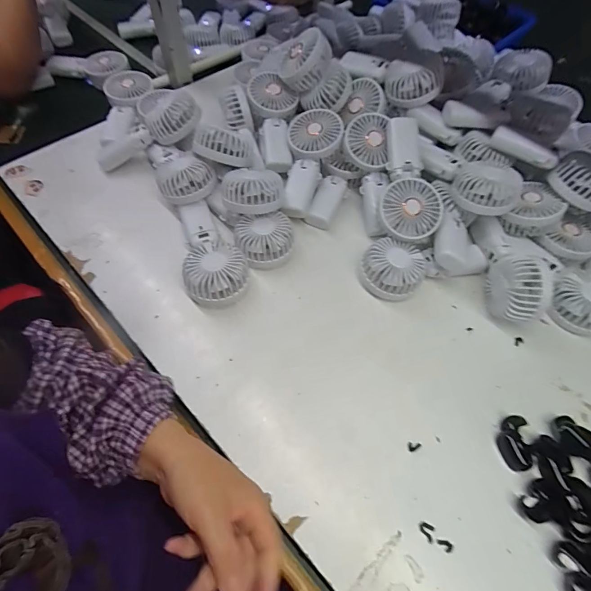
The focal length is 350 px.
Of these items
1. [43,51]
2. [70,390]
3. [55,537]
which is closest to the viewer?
[55,537]

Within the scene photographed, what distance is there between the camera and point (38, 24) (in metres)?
0.80

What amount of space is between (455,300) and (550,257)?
17.1 centimetres

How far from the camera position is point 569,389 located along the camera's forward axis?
17.53 inches

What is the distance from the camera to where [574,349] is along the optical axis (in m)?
0.48

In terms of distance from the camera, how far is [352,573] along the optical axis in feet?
1.11

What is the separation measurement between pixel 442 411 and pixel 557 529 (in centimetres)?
15.0

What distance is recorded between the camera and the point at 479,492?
37.7 cm

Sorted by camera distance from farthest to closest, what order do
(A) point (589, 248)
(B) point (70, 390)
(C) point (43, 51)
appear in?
1. (C) point (43, 51)
2. (A) point (589, 248)
3. (B) point (70, 390)

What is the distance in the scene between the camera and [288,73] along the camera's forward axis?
58.4 centimetres

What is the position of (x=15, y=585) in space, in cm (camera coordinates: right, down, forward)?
(-17.6, 18.2, 22.0)

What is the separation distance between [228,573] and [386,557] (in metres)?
0.18

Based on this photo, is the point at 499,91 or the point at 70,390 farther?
the point at 499,91

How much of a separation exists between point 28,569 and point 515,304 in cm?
52.1

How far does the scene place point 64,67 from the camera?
75.7 centimetres

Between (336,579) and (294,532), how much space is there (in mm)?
55

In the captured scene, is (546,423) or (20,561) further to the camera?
(546,423)

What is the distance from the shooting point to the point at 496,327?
483 millimetres

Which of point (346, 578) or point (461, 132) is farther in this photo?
point (461, 132)

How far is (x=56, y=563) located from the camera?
9.43 inches

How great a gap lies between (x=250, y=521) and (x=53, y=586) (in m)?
0.14

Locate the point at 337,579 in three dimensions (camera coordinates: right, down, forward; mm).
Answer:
(40, 273, 335)

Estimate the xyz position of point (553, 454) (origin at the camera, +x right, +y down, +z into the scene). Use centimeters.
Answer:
(28.9, 17.8, 39.1)
